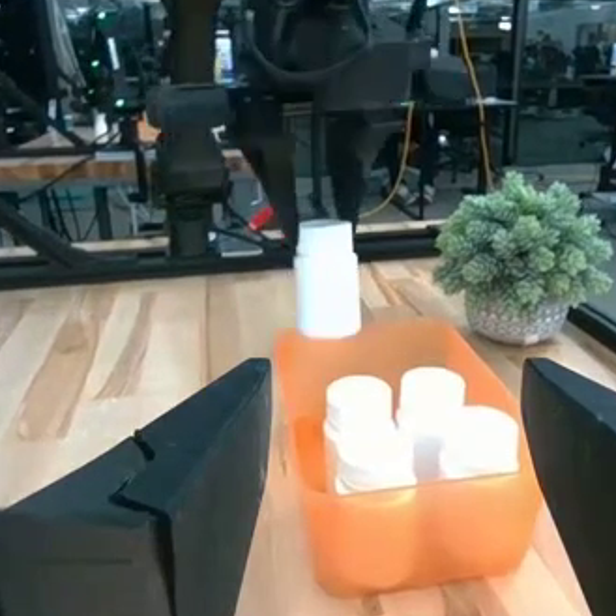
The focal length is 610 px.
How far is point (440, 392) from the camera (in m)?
0.340
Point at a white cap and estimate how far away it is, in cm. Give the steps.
Location: (324, 234)
Edges: (298, 237), (352, 237)
Apparent size = 352 − 298 = 54 px
True size ≈ 3.3 cm
Distance from the camera = focal length × true size / apparent size = 610 × 3.3 / 54 = 37.3 cm
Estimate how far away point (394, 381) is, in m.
0.461
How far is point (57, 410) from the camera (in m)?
0.461
